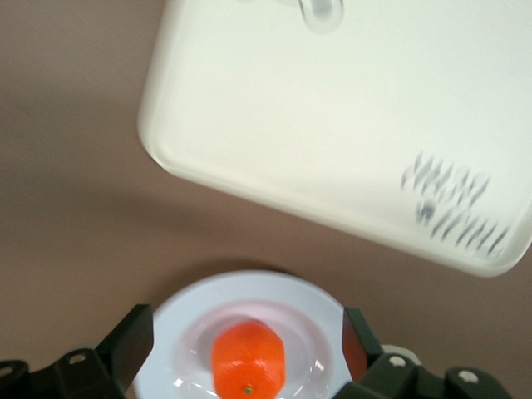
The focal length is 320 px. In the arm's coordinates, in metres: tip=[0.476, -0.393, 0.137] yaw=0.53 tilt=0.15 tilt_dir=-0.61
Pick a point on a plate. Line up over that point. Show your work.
Plate: at (183, 320)
Where the gripper would land: (247, 235)
Error right in the image ~ -0.062 m
Error up in the image ~ -0.073 m
Image right, in the arm's axes = (cos(yaw), sin(yaw)) = (cos(0.53), sin(0.53)) = (0.863, 0.506)
Image up, in the arm's axes = (-sin(yaw), cos(yaw)) = (-0.506, 0.863)
Move = error right * image right + error up * image up = -0.062 * (0.863, 0.506) + (-0.073) * (-0.506, 0.863) = (-0.017, -0.094) m
Goal = tip + move = (0.476, -0.393) + (-0.017, -0.094) = (0.459, -0.487) m
Distance to move = sqrt((-0.017)**2 + (-0.094)**2) = 0.096 m
Already lined up (within 0.02 m)? 0.096 >= 0.02, so no
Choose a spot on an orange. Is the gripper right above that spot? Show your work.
Orange: at (248, 360)
Where the gripper would land: (247, 235)
Error right in the image ~ -0.004 m
Error up in the image ~ -0.095 m
Image right, in the arm's axes = (cos(yaw), sin(yaw)) = (cos(0.53), sin(0.53)) = (0.863, 0.506)
Image up, in the arm's axes = (-sin(yaw), cos(yaw)) = (-0.506, 0.863)
Move = error right * image right + error up * image up = -0.004 * (0.863, 0.506) + (-0.095) * (-0.506, 0.863) = (0.045, -0.084) m
Goal = tip + move = (0.476, -0.393) + (0.045, -0.084) = (0.521, -0.477) m
Distance to move = sqrt(0.045**2 + (-0.084)**2) = 0.095 m
Lined up (within 0.02 m)? 0.095 >= 0.02, so no
